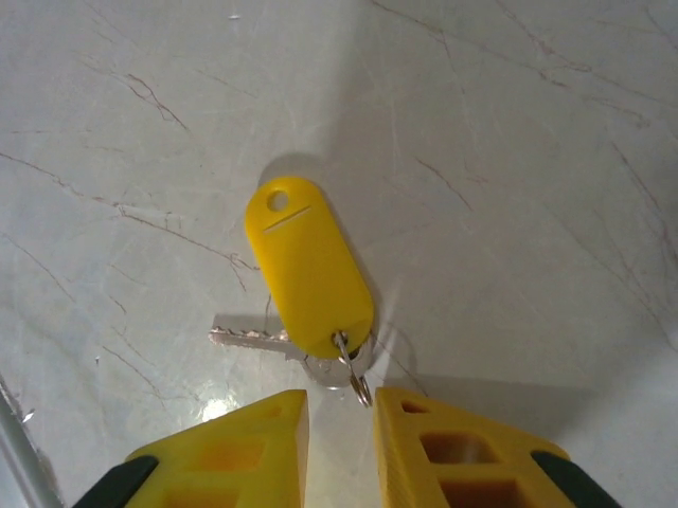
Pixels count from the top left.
| the short toothed silver blade seen at [249, 337] left/right of gripper | left |
| the key seen at [307, 270] fingertip range (meters) | 0.033 |
| the short toothed silver blade seen at [249, 337] along-axis distance ahead of gripper (meters) | 0.018 |
| hand-cam up/down offset from the gripper's centerline to the short toothed silver blade seen at [249, 337] (meters; positive means down) | -0.007 |
